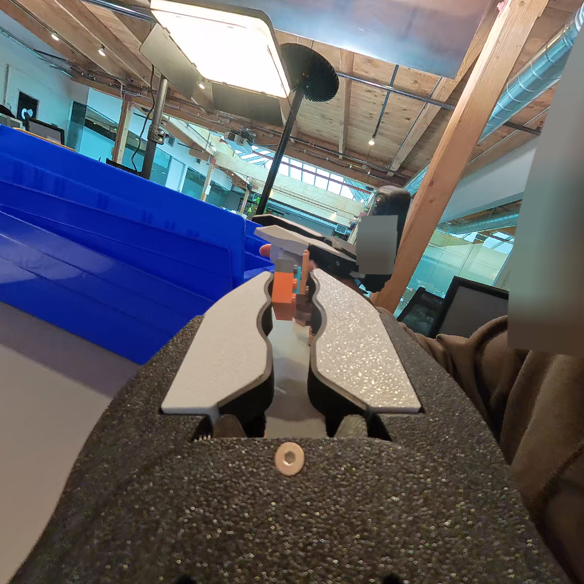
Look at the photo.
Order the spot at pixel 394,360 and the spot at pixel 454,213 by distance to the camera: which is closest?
spot at pixel 394,360

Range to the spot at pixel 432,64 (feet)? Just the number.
5.4

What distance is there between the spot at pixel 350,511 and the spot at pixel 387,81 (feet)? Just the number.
15.1

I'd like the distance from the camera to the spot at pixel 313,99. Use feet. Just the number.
5.1

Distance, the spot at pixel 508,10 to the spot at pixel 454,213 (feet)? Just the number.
11.1

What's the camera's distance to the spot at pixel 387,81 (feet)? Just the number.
11.0

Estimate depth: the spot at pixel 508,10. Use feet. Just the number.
4.5

